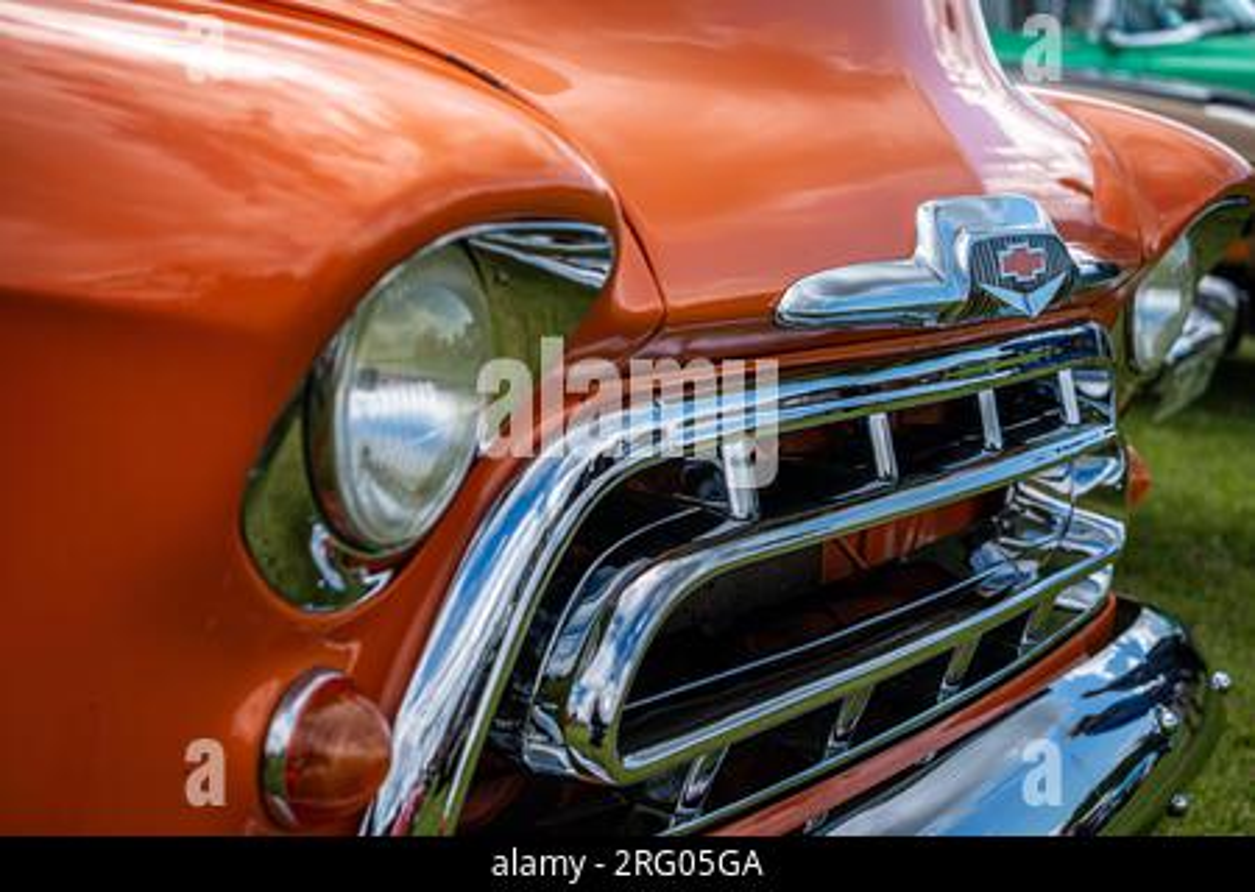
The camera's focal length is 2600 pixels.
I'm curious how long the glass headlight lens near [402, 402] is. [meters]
0.20
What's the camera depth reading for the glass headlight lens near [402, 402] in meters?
1.70
